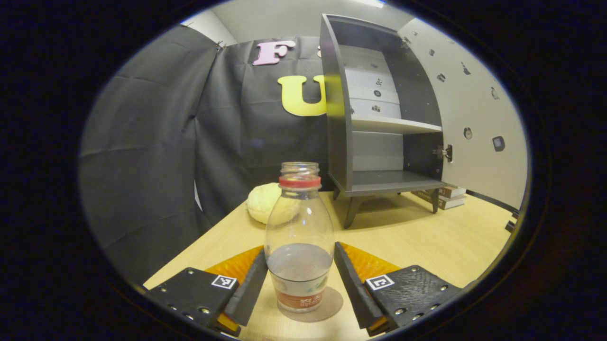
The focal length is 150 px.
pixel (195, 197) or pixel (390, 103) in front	pixel (390, 103)
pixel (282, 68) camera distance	28 inches
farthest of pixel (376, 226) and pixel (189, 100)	pixel (189, 100)
